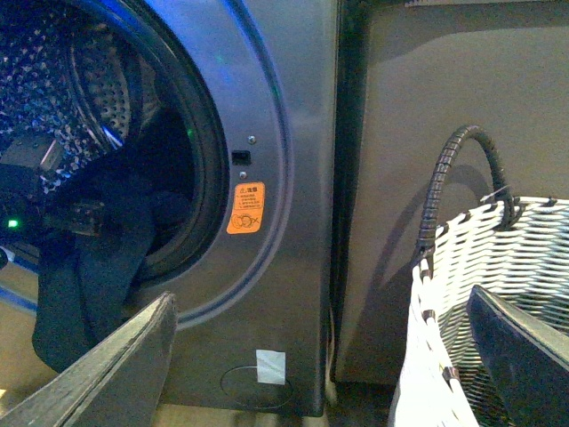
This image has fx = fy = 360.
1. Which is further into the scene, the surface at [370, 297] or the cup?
No cup in view
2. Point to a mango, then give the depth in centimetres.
Mango not found
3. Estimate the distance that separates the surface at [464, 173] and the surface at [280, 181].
About 18.4 cm
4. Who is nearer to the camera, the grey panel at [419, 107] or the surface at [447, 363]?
The surface at [447, 363]
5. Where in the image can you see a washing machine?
[284, 178]
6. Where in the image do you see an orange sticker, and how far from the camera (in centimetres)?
[246, 208], 37.2 cm
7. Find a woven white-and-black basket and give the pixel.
[483, 259]
